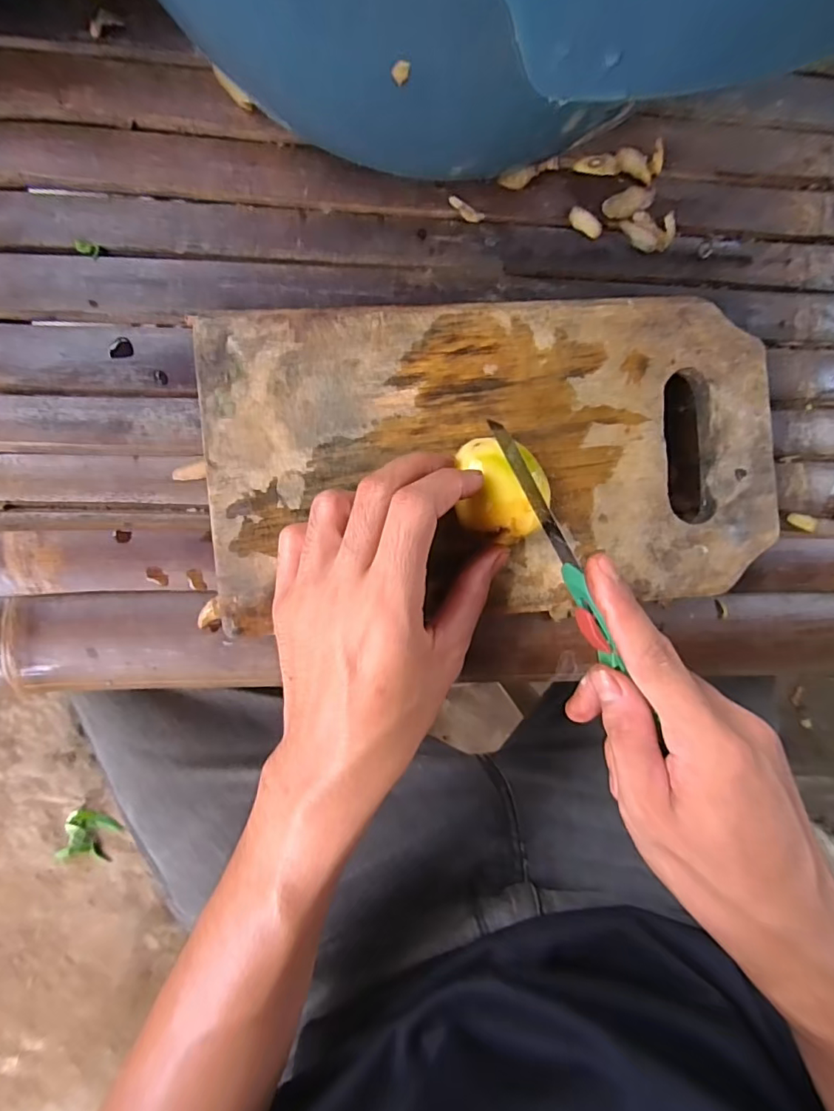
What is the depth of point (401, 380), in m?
0.252
